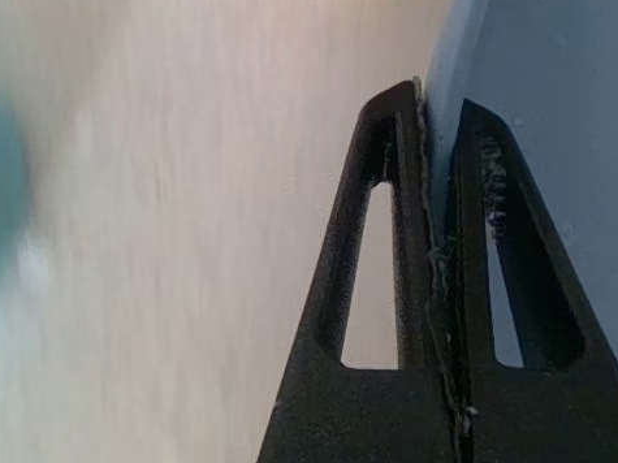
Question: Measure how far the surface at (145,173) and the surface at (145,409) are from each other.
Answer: 8.3 cm

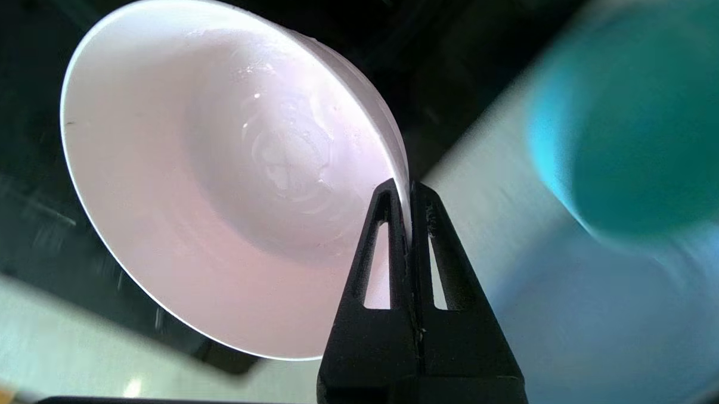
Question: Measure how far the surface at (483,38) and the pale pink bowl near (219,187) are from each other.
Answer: 14.8 cm

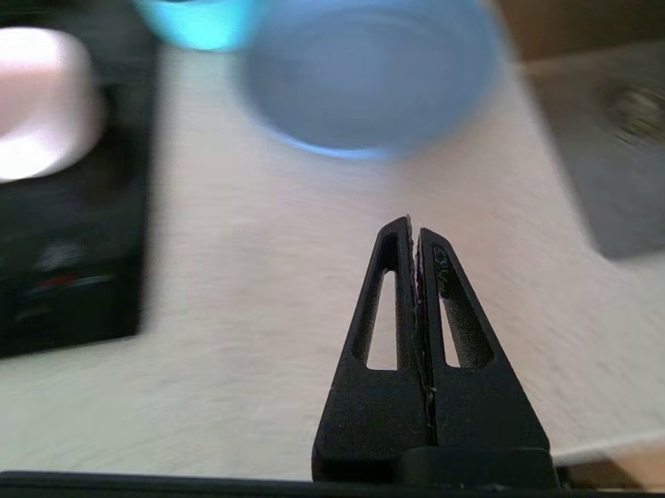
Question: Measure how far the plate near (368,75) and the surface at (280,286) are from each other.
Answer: 20.4 cm

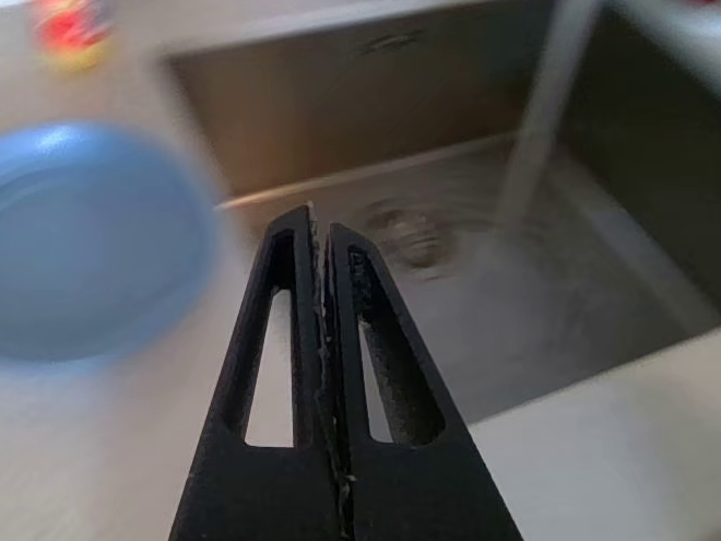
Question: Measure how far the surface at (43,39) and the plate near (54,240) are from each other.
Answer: 24.0 cm

